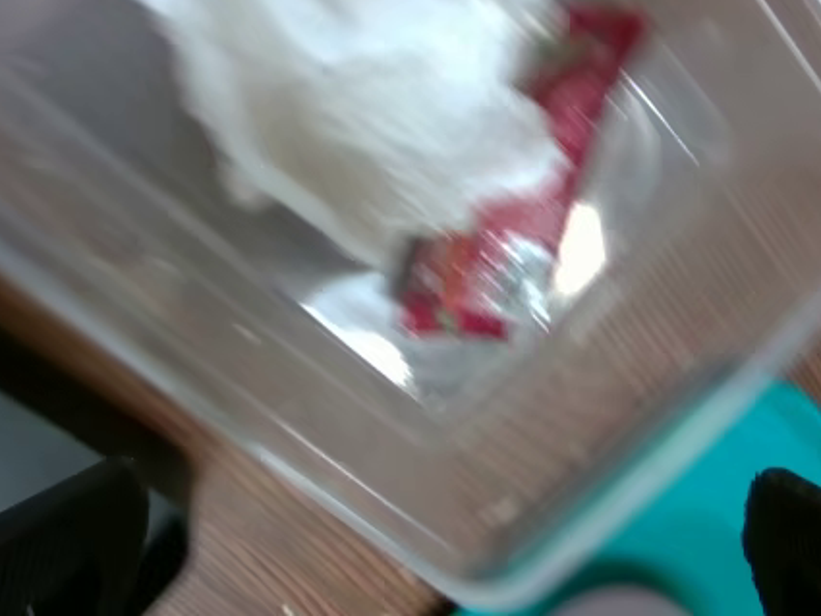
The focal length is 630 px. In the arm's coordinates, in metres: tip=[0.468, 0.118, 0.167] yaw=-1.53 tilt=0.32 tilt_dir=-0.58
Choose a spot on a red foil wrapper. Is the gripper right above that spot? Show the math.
Red foil wrapper: at (478, 271)
Spot straight below the gripper: (370, 271)
Error right in the picture ≈ 0.041 m
Error up in the picture ≈ 0.002 m
Picture right, in the arm's axes = (cos(yaw), sin(yaw)) = (cos(-1.53), sin(-1.53)) = (0.041, -0.999)
Picture up, in the arm's axes = (-sin(yaw), cos(yaw)) = (0.999, 0.041)
Move = error right × picture right + error up × picture up = 0.041 × (0.041, -0.999) + 0.002 × (0.999, 0.041) = (0.004, -0.041) m
New position = tip + move = (0.468, 0.118) + (0.004, -0.041) = (0.472, 0.077) m
Distance to move = √(0.004² + (-0.041)²) = 0.041 m
Lined up (within 0.02 m)? 0.041 ≥ 0.02, so no
